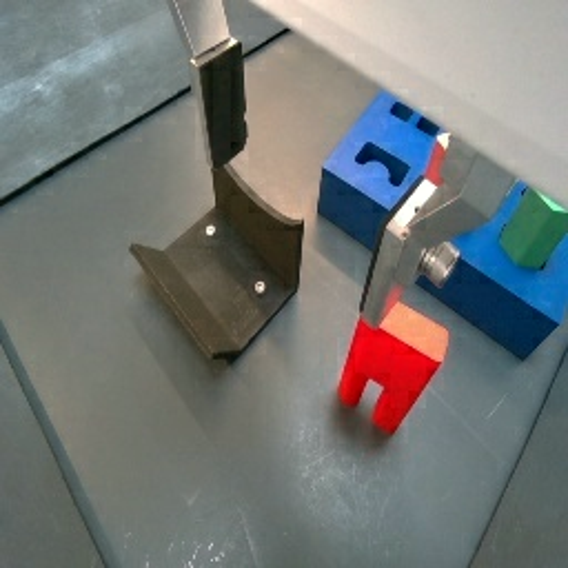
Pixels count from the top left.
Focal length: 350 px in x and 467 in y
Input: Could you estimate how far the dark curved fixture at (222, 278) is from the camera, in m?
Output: 0.340
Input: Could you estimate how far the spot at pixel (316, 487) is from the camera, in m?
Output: 0.264
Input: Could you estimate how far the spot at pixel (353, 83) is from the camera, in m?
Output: 0.506
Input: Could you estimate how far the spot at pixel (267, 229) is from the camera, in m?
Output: 0.322
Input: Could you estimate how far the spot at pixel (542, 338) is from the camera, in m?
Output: 0.289
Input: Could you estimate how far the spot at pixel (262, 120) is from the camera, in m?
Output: 0.463
